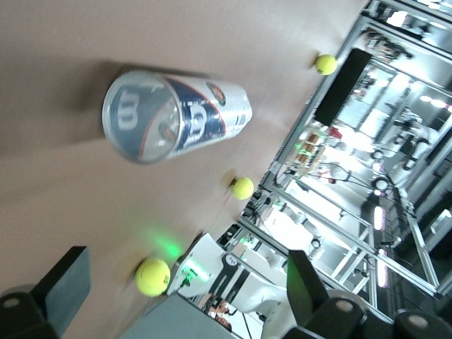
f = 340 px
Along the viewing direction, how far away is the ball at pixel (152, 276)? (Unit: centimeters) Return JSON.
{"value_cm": 62}
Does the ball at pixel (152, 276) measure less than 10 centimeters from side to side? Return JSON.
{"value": true}
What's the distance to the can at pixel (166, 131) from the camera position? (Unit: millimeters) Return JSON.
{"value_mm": 273}
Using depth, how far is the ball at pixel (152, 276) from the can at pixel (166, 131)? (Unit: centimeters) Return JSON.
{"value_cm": 44}
